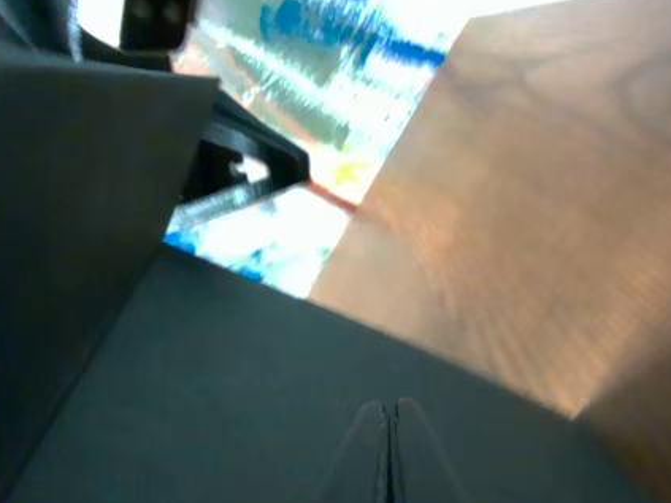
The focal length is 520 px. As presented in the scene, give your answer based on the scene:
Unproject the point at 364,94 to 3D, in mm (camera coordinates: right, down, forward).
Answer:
(54, -284, 929)

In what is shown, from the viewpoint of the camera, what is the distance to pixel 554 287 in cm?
37.5

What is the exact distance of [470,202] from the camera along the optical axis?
56.1 centimetres

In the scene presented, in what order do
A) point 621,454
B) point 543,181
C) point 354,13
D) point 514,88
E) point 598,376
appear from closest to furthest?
point 621,454 < point 598,376 < point 543,181 < point 514,88 < point 354,13

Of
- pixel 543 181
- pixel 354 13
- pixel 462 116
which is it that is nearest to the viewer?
pixel 543 181

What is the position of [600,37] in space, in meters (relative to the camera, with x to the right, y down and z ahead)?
(0.250, -0.202, 0.461)

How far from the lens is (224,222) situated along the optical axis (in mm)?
994

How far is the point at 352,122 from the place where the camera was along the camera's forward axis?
0.947 m

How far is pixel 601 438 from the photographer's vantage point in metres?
0.282

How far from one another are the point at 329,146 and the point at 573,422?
2.447ft

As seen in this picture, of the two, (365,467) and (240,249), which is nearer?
(365,467)

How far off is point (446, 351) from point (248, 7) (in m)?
0.678

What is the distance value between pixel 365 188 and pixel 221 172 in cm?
73.8

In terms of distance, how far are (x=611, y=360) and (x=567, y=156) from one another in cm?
20.2

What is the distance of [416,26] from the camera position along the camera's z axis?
88.9 centimetres

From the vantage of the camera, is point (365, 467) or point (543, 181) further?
point (543, 181)

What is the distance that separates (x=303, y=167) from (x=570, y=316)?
22.6 centimetres

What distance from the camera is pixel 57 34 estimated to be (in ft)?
0.947

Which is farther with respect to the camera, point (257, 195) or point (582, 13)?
point (582, 13)

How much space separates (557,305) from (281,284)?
73.4 centimetres

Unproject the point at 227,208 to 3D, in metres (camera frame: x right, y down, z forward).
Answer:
(-0.050, -0.020, 0.249)

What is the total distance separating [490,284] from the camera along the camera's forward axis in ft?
1.496

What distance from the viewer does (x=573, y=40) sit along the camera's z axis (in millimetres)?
505
